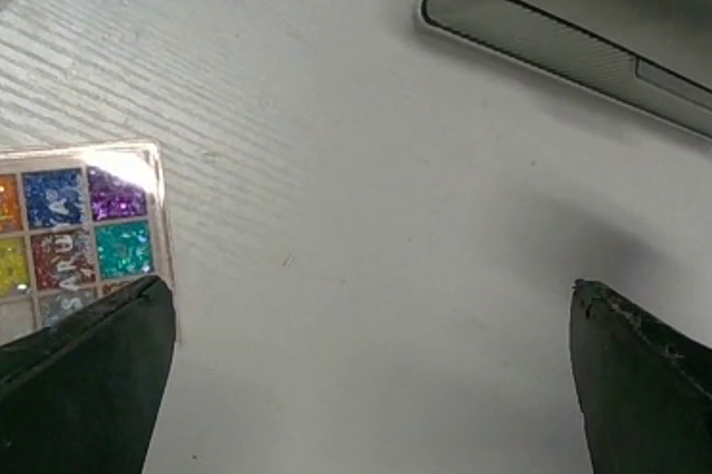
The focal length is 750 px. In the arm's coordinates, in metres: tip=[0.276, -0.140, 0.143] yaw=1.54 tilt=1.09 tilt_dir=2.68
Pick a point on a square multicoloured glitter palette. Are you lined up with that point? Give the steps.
Square multicoloured glitter palette: at (33, 234)
Where the gripper would land, going straight down: (138, 278)
Error right in the picture ≈ -0.033 m
Error up in the picture ≈ 0.014 m
Picture right, in the arm's axes = (cos(yaw), sin(yaw)) = (cos(1.54), sin(1.54)) = (0.031, 1.000)
Picture up, in the arm's axes = (-sin(yaw), cos(yaw)) = (-1.000, 0.031)
Move = error right × picture right + error up × picture up = -0.033 × (0.031, 1.000) + 0.014 × (-1.000, 0.031) = (-0.015, -0.033) m
Goal = tip + move = (0.276, -0.140) + (-0.015, -0.033) = (0.261, -0.173) m
Length of the move = √((-0.015)² + (-0.033)²) = 0.036 m
Lined up (within 0.02 m)? 0.036 ≥ 0.02, so no
